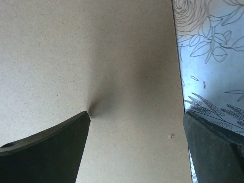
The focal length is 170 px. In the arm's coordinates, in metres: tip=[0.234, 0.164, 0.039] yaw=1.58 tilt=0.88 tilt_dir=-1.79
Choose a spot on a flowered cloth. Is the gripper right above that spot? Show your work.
Flowered cloth: at (241, 57)
Spot straight below the gripper: (136, 113)
Gap right in the picture ≈ 0.053 m
Gap up in the picture ≈ 0.066 m
Picture right, in the arm's axes = (cos(yaw), sin(yaw)) = (cos(1.58), sin(1.58)) = (-0.009, 1.000)
Picture up, in the arm's axes = (-sin(yaw), cos(yaw)) = (-1.000, -0.009)
Move = gap right × picture right + gap up × picture up = 0.053 × (-0.009, 1.000) + 0.066 × (-1.000, -0.009) = (-0.066, 0.052) m
New position = tip + move = (0.234, 0.164) + (-0.066, 0.052) = (0.168, 0.216) m
Distance to move = √((-0.066)² + 0.052²) = 0.084 m
Lined up (within 0.02 m)? 0.084 ≥ 0.02, so no
